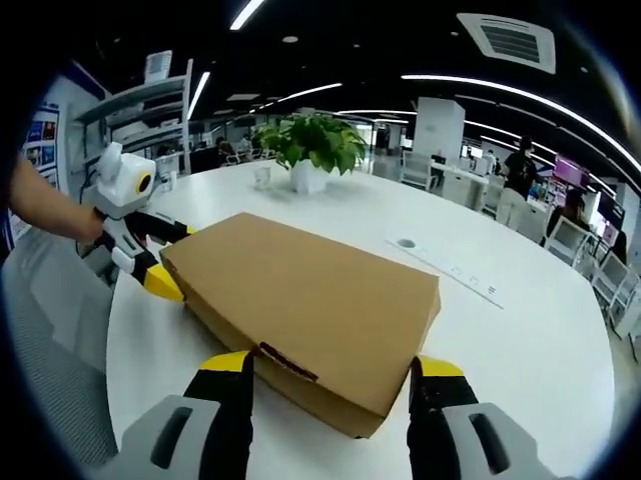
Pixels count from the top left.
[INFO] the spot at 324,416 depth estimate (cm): 11.0
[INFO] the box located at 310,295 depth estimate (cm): 14.8
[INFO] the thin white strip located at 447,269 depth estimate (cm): 37.1
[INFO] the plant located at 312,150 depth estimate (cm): 60.4
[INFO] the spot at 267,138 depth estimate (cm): 62.9
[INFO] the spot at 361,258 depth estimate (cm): 19.2
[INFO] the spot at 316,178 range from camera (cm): 72.2
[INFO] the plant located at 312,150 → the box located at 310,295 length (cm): 58.4
